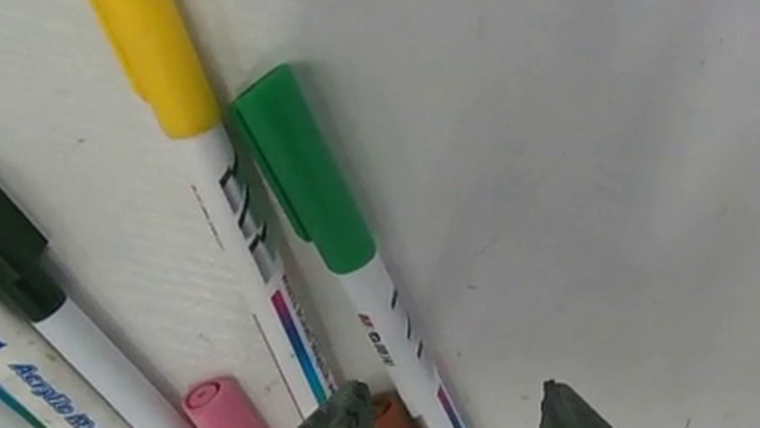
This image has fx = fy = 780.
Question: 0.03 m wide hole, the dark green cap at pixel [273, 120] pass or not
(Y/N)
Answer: Y

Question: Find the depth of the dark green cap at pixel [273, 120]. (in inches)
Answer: approx. 5.5 in

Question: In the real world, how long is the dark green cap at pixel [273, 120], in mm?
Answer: approx. 40 mm

